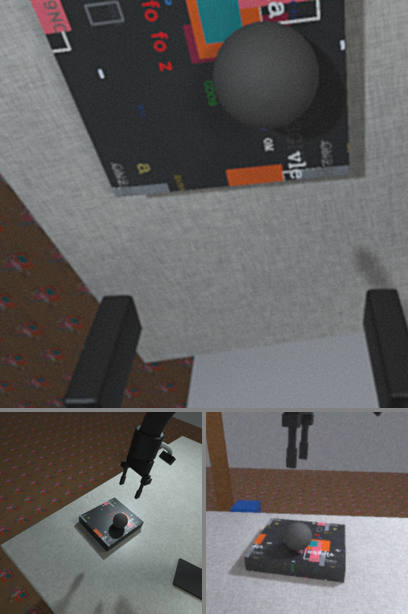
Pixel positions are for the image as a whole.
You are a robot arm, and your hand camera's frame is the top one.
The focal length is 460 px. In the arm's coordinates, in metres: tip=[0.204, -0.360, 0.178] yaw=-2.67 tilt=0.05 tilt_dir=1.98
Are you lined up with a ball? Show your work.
Ball: pixel (266, 75)
Where the gripper would land: (259, 104)
Offset right in the image: about 0.004 m
Offset up in the image: about 0.015 m
Image right, in the arm's axes = (cos(yaw), sin(yaw)) = (cos(-2.67), sin(-2.67)) = (-0.891, -0.454)
Image up, in the arm's axes = (-sin(yaw), cos(yaw)) = (0.454, -0.891)
Move = offset right * image right + offset up * image up = 0.004 * (-0.891, -0.454) + 0.015 * (0.454, -0.891) = (0.003, -0.015) m
New position = tip + move = (0.204, -0.360) + (0.003, -0.015) = (0.207, -0.375) m
Length of the move = sqrt(0.003^2 + (-0.015)^2) = 0.015 m
Lined up (within 0.02 m)? 0.015 < 0.02, so yes
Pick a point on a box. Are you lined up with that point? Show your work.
Box: pixel (168, 16)
Where the gripper would land: (259, 104)
Offset right in the image: about -0.050 m
Offset up in the image: about 0.027 m
Image right, in the arm's axes = (cos(yaw), sin(yaw)) = (cos(-2.67), sin(-2.67)) = (-0.891, -0.454)
Image up, in the arm's axes = (-sin(yaw), cos(yaw)) = (0.454, -0.891)
Move = offset right * image right + offset up * image up = -0.050 * (-0.891, -0.454) + 0.027 * (0.454, -0.891) = (0.057, -0.001) m
New position = tip + move = (0.204, -0.360) + (0.057, -0.001) = (0.261, -0.361) m
Length of the move = sqrt(0.057^2 + (-0.001)^2) = 0.057 m
Lined up (within 0.02 m)? 0.057 >= 0.02, so no
